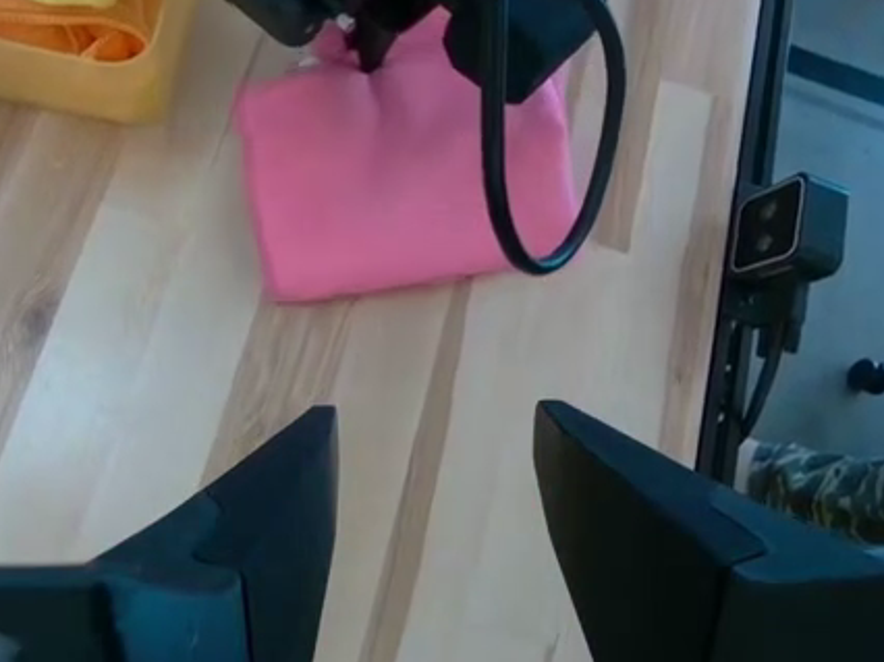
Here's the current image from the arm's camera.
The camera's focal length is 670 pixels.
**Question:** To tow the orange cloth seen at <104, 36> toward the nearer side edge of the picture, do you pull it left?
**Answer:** yes

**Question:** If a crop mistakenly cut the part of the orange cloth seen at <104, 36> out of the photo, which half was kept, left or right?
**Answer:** right

